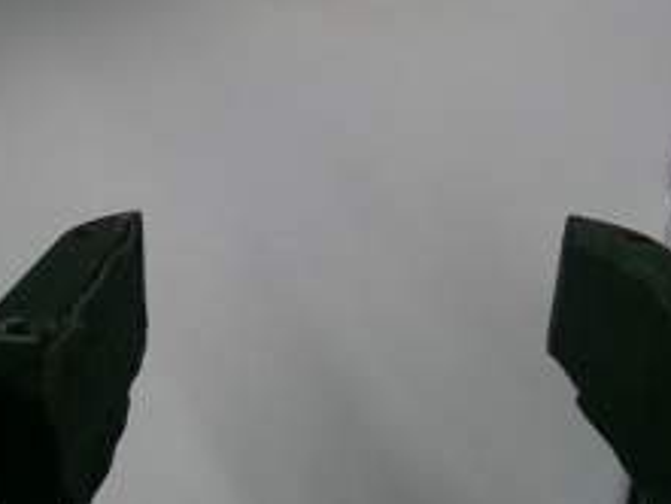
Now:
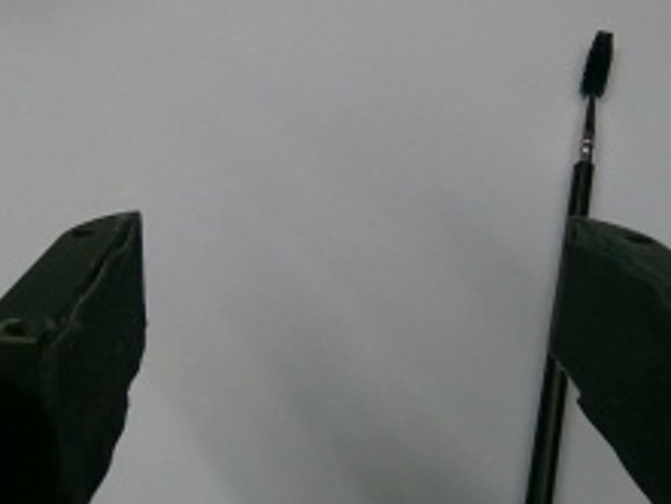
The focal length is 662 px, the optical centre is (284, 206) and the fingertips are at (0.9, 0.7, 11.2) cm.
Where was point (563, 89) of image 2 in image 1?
[657, 181]
